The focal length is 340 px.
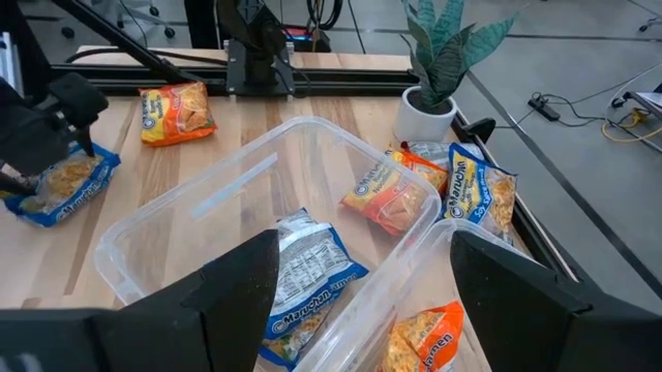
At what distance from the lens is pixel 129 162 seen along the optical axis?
0.503m

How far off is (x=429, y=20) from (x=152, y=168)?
471 mm

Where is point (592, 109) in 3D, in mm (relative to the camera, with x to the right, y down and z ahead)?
(2005, -614, 2593)

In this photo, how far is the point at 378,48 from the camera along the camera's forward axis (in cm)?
270.8

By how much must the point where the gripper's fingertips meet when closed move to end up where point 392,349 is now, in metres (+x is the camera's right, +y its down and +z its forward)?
(0.037, 0.115, 0.166)

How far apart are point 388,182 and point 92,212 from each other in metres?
0.390

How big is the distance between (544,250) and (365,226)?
256mm

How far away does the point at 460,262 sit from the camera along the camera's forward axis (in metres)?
0.098

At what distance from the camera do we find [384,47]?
273.9 centimetres

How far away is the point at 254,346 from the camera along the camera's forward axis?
0.278 ft

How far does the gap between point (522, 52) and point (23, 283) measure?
382.3cm

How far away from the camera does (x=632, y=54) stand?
3476 mm

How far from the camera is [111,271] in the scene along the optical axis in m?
0.239

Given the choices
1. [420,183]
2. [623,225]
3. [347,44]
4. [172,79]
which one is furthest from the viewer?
[347,44]

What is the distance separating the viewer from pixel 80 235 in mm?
418

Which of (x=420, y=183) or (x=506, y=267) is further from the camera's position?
(x=420, y=183)

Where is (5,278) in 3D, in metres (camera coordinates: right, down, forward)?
(-0.369, 0.102, 0.373)

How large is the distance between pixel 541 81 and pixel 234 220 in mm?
3183

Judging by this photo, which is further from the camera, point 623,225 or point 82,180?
point 623,225

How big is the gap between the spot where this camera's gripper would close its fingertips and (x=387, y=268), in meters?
0.169

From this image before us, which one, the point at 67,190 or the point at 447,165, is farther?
the point at 447,165

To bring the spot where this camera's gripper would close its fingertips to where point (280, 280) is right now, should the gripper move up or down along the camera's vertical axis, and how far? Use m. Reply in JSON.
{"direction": "down", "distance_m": 0.071}

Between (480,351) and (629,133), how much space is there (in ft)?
9.496

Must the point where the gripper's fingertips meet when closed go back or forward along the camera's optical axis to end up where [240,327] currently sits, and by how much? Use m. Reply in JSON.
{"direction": "back", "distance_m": 0.035}

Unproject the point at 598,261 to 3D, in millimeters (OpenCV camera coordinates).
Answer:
(1272, 360, 1606)

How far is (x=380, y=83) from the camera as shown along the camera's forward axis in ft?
2.321

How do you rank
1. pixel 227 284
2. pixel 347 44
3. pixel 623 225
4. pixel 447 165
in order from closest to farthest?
1. pixel 227 284
2. pixel 447 165
3. pixel 623 225
4. pixel 347 44
